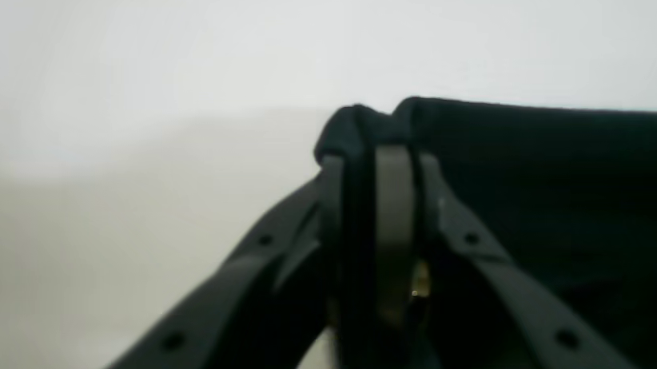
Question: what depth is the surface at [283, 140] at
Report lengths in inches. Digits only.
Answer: 7.2

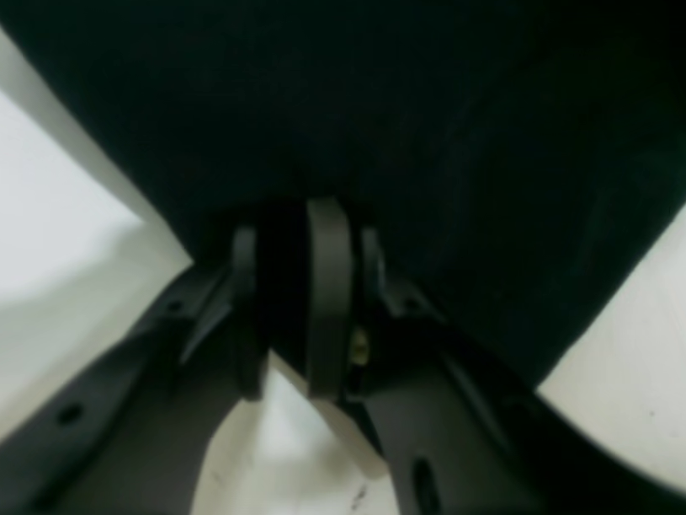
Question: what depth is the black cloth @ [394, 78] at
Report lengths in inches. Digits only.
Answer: 5.1

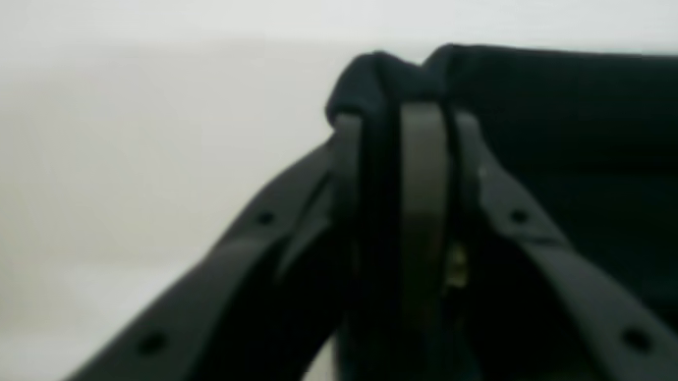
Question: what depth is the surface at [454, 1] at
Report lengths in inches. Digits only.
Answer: 6.5

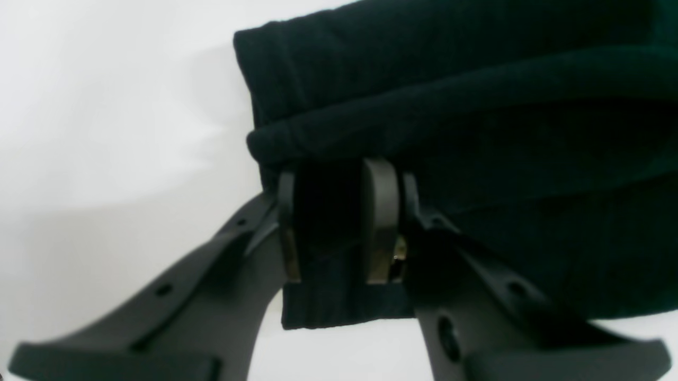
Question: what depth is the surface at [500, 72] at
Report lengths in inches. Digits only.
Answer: 4.1

